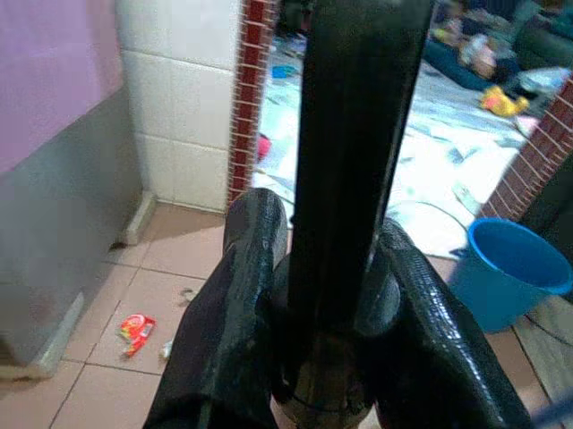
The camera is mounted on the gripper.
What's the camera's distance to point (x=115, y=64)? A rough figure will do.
83 cm

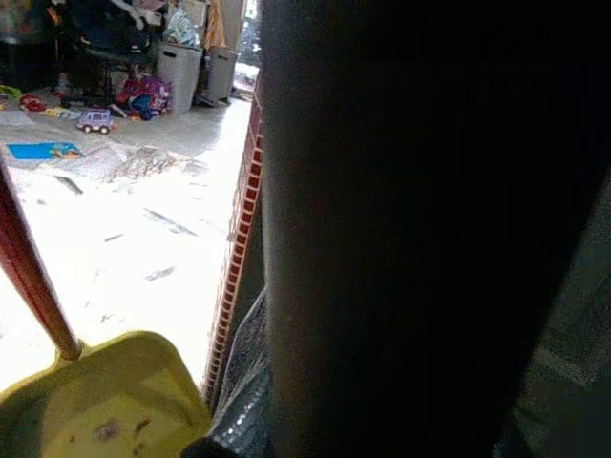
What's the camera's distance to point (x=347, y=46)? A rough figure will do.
6 cm

